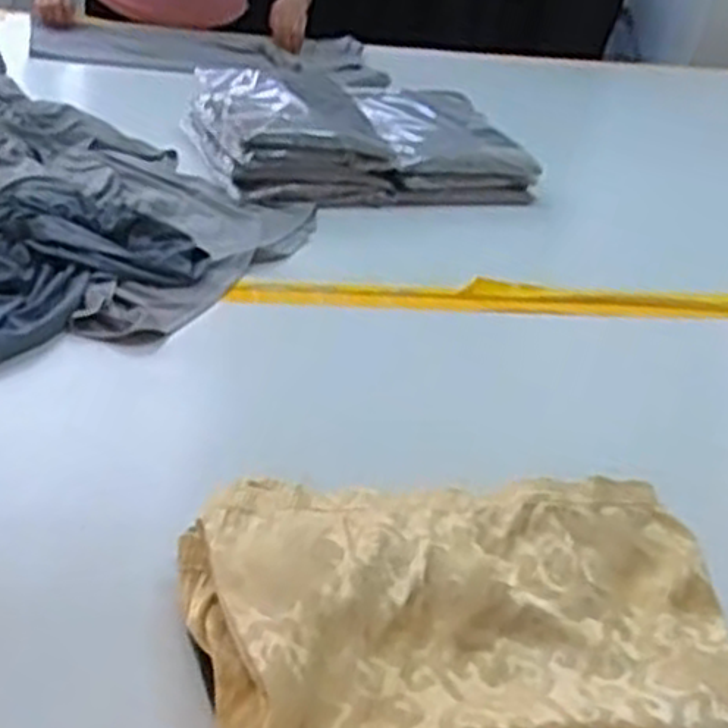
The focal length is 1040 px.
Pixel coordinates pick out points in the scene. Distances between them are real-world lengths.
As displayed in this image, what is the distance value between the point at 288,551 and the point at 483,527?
16.8 centimetres

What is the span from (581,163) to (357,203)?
1.20m

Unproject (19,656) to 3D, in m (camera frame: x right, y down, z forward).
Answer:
(-0.275, 0.234, 0.799)

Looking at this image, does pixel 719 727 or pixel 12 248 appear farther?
pixel 12 248

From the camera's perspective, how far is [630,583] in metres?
0.86

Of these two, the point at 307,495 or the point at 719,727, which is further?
the point at 307,495

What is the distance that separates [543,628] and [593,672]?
4.7cm

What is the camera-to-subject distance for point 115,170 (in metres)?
1.53

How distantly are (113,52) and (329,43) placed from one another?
0.49m

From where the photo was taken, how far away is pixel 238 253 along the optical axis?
4.568 ft

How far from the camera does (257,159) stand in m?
1.54

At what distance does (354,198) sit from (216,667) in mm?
1006

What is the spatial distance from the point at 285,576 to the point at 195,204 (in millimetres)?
871

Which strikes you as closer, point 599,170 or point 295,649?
point 295,649

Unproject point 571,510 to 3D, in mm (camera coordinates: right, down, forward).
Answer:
(171, 123, 897)

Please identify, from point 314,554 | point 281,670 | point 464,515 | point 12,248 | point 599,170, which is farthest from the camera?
point 599,170

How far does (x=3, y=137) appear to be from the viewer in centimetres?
144.9

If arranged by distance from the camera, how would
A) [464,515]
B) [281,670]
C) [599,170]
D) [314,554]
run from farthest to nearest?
[599,170] → [464,515] → [314,554] → [281,670]

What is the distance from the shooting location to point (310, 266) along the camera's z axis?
1475 mm

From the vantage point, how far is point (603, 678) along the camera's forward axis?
2.533ft

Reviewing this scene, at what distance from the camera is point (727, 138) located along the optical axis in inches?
109.71

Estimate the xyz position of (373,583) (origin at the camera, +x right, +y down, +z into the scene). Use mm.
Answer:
(5, 163, 775)

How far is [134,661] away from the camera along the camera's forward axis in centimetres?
86.0
